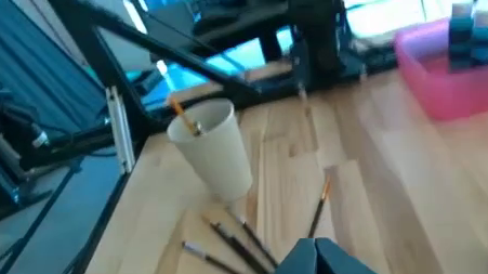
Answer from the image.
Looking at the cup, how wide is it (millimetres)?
Width-wise, the cup comes in at 69 mm.
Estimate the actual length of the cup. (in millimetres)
Judging from the image, the cup is about 125 mm long.
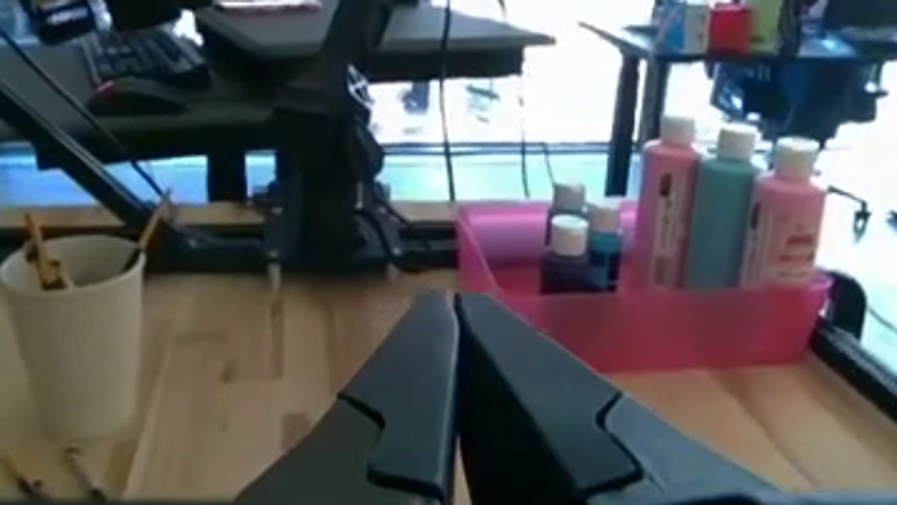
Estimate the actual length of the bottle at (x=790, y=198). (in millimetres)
Judging from the image, the bottle at (x=790, y=198) is about 106 mm long.
